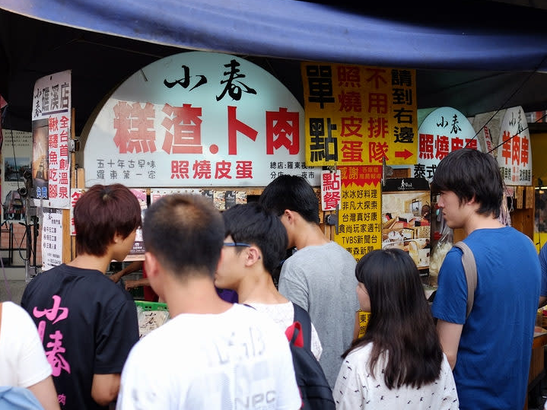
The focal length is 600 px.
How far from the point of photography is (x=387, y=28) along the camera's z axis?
11.5ft

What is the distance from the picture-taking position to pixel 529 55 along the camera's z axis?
12.2ft

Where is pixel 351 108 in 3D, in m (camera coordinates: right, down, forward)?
(0.57, -0.71, 4.40)

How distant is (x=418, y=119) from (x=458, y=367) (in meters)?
2.93

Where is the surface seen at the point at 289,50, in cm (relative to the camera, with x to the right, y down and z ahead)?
(8, -81, 314)

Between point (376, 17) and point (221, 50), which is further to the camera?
point (376, 17)

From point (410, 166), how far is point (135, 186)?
7.69ft

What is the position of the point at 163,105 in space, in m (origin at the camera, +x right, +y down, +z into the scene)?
(-0.70, -0.64, 3.80)

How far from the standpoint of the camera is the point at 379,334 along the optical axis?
250cm

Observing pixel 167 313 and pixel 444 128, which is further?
pixel 444 128

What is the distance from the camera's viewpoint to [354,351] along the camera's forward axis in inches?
98.0

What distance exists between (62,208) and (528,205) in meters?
4.79

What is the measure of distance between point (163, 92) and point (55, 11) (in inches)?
48.2

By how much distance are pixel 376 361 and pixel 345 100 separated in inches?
94.6

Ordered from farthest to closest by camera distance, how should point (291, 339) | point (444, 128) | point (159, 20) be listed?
point (444, 128), point (159, 20), point (291, 339)

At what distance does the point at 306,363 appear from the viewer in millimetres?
2127

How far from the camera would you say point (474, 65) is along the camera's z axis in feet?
11.9

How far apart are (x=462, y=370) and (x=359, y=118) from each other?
2.15 meters

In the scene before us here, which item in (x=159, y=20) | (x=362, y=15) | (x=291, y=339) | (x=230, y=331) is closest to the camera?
(x=230, y=331)

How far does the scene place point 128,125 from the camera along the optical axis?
12.2 ft

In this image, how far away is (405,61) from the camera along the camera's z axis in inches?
136

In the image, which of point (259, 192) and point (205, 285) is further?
point (259, 192)

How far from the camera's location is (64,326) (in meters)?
2.43
